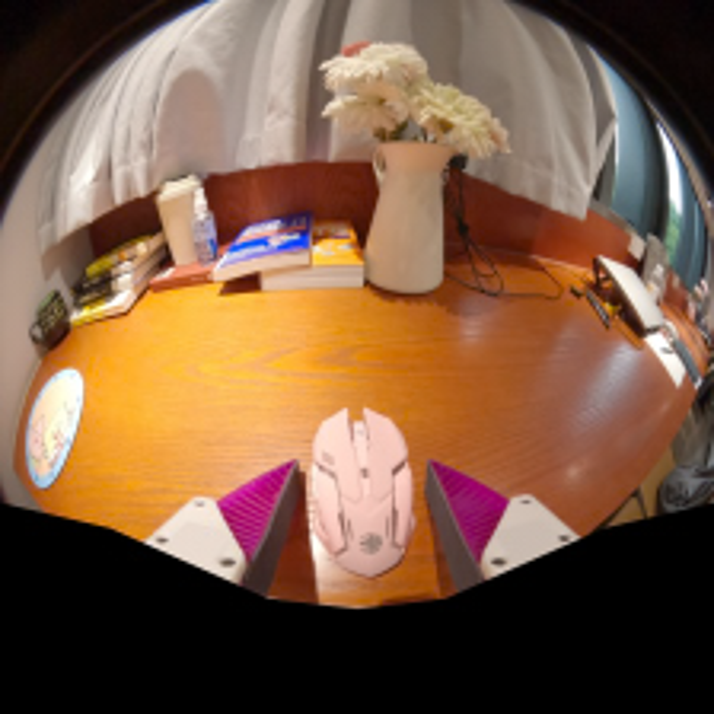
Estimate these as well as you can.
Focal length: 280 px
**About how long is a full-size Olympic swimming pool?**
50 metres

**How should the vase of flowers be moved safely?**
Grip it firmly around the body and keep it upright so that it doesn't tip over or damage the blooms.

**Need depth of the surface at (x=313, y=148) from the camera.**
34.6 cm

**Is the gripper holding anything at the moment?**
The computer mouse is between the gripper's open jaws, but it doesn't appear to be gripped.

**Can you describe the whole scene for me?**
A wooden desk stands in front of a pale curtain, with books, a cup, a bottle and a vase of flowers along the back. A round, pale, printed item lies on the left, and some cables and other items are on the right. A computer mouse is at the front near the gripper.

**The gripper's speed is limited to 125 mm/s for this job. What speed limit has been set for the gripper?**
The gripper's speed limit is 125 mm/s.

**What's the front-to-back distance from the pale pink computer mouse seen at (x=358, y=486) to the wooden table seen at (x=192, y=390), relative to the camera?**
9.4 cm

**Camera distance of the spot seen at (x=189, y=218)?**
36.2 cm

